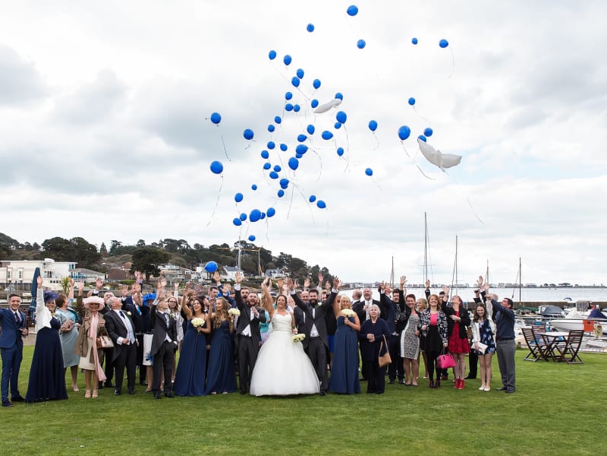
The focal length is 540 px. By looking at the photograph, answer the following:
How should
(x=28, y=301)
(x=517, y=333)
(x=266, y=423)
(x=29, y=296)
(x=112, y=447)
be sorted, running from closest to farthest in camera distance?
1. (x=112, y=447)
2. (x=266, y=423)
3. (x=517, y=333)
4. (x=28, y=301)
5. (x=29, y=296)

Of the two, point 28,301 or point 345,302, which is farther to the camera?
point 28,301

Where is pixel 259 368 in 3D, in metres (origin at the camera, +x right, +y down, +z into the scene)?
(-0.73, 2.32, 8.89)

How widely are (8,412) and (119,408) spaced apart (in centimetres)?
153

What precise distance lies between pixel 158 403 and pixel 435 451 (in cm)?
449

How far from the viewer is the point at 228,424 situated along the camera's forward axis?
278 inches

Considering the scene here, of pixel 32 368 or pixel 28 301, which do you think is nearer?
pixel 32 368

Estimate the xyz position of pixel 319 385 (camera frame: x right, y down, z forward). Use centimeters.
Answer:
(28, 266, 911)

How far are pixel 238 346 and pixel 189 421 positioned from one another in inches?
89.2

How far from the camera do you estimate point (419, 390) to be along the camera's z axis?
9.62m

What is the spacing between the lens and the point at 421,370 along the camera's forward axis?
40.0ft

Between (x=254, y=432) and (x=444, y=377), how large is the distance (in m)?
5.50

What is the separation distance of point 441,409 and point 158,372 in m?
4.53

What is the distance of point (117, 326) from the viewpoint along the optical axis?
9.04 meters

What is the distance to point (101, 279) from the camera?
10180mm

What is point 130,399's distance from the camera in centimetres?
878

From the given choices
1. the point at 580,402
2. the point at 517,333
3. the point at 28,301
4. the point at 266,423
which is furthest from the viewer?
the point at 28,301

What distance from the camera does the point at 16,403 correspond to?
8.48 metres

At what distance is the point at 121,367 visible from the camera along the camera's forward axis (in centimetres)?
910

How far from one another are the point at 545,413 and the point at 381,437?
2903 millimetres

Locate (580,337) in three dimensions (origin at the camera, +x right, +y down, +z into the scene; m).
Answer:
(6.96, 2.76, 13.55)

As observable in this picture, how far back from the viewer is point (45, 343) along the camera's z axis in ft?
27.7
